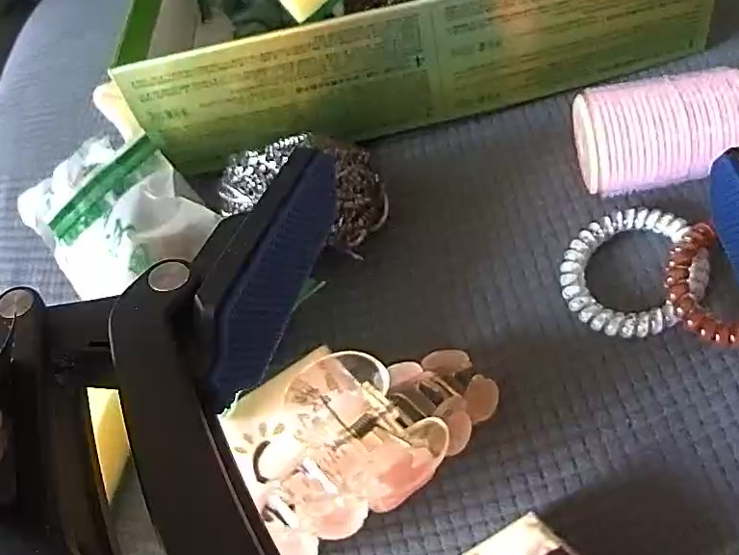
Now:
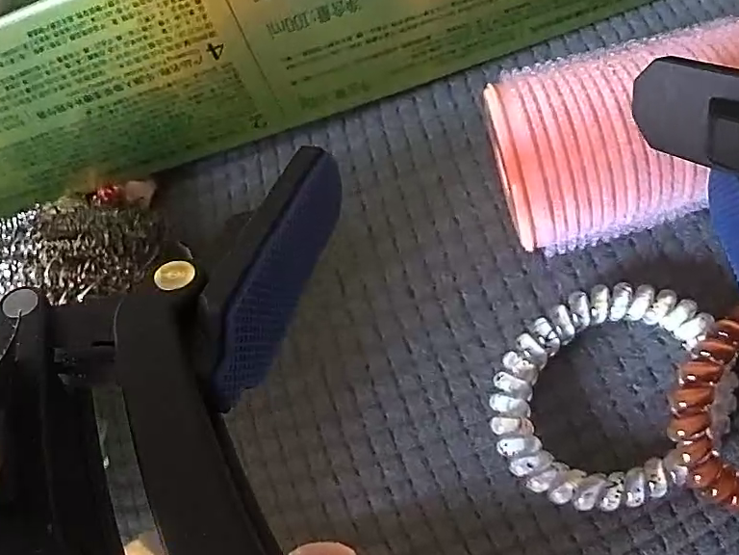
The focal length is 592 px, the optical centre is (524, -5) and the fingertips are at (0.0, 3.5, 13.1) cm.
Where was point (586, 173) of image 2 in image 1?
[631, 153]
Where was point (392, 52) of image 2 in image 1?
[515, 75]
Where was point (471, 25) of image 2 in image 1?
[562, 63]
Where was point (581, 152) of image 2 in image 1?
[629, 142]
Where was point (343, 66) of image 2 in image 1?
[487, 81]
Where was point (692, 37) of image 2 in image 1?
[699, 78]
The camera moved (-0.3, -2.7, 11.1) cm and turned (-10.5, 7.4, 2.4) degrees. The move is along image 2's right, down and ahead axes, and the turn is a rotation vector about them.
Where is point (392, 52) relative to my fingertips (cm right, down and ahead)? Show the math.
Same point in image 1: (515, 75)
Lens distortion: small
Without the rotation = (515, 75) rotated by (10.5, -7.4, -2.4) degrees = (439, -32)
Disparity in y = -32 − 52 = -84 px
Pixels from centre = -32 − (-5) = -27 px
Depth = (focal length × move down − pixels from centre × move ahead) / disparity = (592 × (-2.7) − (-27) × 11.1) / (-84) = (-1598.4 − (-299.7)) / (-84) = -1298.7 / (-84) = 15.5 cm
Right of the camera = (x − centre x) × depth / focal length = (392 − 524) × 15.5 / 592 = -3.5 cm
Down from the camera = (y − centre y) × depth / focal length = (52 − (-5)) × 15.5 / 592 = 1.5 cm
Offset = (right, down, depth) − fingertips = (-3.5, 1.5, 15.5) − (0.0, 3.5, 13.1) = (-3.5, -2.0, 2.4) cm
If I closed now, would that point be between the fingertips? no
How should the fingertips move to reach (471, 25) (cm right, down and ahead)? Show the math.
Same point in image 1: (562, 63)
Lens distortion: small
Without the rotation = (562, 63) rotated by (10.5, -7.4, -2.4) degrees = (486, -46)
Disparity in y = -46 − 25 = -71 px
Pixels from centre = -46 − (-5) = -41 px
Depth = (focal length × move down − pixels from centre × move ahead) / disparity = (592 × (-2.7) − (-41) × 11.1) / (-71) = (-1598.4 − (-455.1)) / (-71) = -1143.3 / (-71) = 16.1 cm
Right of the camera = (x − centre x) × depth / focal length = (471 − 524) × 16.1 / 592 = -1.4 cm
Down from the camera = (y − centre y) × depth / focal length = (25 − (-5)) × 16.1 / 592 = 0.8 cm
Offset = (right, down, depth) − fingertips = (-1.4, 0.8, 16.1) − (0.0, 3.5, 13.1) = (-1.4, -2.7, 3.0) cm
If I closed now, would that point be between the fingertips? no
